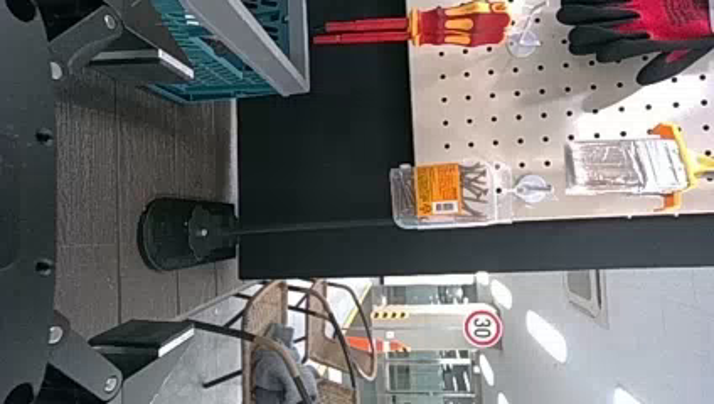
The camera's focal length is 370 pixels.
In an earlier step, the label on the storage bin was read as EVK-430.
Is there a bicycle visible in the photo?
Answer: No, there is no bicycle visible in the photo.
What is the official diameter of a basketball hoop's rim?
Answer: 18 inches (about 46 cm)
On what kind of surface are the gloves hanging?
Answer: The gloves are hanging on a light-coloured perforated board.
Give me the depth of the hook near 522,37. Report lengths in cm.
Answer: Around 43.9cm.
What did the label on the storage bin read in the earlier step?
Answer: The label on the storage bin read EVK-430.
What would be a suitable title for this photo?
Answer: Tools and supplies on a pegboard
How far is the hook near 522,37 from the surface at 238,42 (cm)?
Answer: Around 34.5cm.
